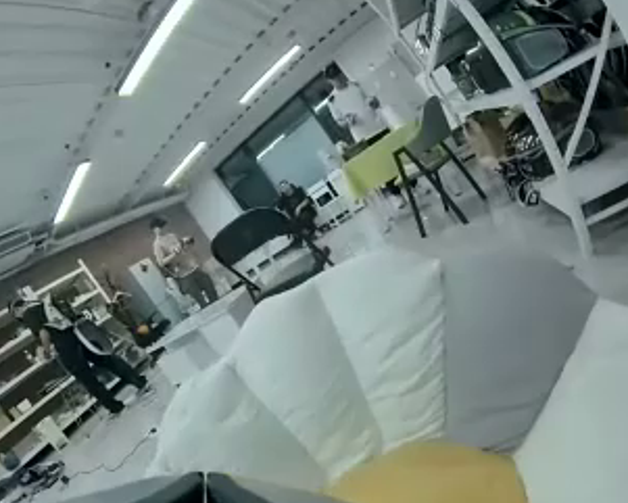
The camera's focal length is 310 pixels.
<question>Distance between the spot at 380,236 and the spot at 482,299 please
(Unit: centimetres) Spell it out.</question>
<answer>Three hundred one centimetres</answer>
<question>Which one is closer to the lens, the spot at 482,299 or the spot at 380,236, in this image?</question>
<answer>The spot at 482,299</answer>
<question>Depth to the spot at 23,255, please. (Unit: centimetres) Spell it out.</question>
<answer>Three hundred seventy-two centimetres</answer>
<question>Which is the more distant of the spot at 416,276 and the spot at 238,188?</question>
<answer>The spot at 238,188</answer>
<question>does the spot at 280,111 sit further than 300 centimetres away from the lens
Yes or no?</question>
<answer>Yes</answer>
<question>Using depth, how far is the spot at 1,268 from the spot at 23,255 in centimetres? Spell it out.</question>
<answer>Forty-four centimetres</answer>
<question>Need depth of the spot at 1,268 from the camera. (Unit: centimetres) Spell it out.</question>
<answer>Three hundred thirty-seven centimetres</answer>
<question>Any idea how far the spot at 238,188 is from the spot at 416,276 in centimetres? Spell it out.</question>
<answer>Five hundred eighty-four centimetres</answer>
